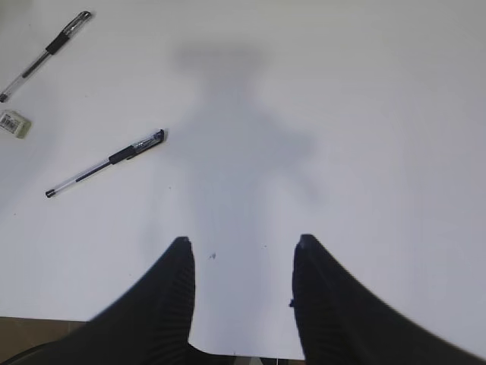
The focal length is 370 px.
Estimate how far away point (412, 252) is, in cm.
37.1
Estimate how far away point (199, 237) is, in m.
0.402
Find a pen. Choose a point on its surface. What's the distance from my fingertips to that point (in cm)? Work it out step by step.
Where the fingertips would meet: at (240, 246), depth: about 12.1 cm
Pen: at (134, 150), depth: about 41.8 cm
Forward = object depth - fingertip depth = 41.8 - 12.1 = 29.7 cm
Right of the fingertips: about -12.2 cm
Down from the fingertips: about -4.5 cm
Total distance = sqrt(forward^2 + right^2 + down^2) = sqrt(29.7^2 + (-12.2)^2 + (-4.5)^2) = 32.4 cm
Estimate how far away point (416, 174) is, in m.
0.380
